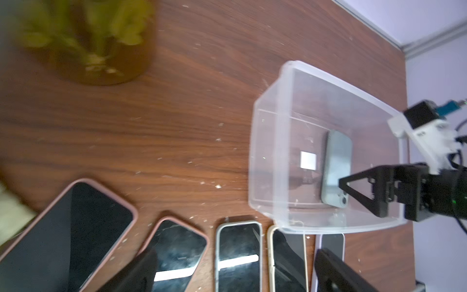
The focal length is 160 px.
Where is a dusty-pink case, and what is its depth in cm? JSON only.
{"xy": [88, 180], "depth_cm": 18.5}
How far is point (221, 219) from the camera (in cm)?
25.0
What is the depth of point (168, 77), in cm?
23.2
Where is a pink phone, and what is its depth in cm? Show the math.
Pixel: (180, 243)
Edges: (143, 243), (194, 271)
Size in pixels = √((194 - 143)² + (271 - 243)²) = 58 px
Real size ≈ 7.6 cm
Distance from the camera = focal length × real size / size in pixels = 160 × 7.6 / 58 = 21.0 cm
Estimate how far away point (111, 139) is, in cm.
19.9
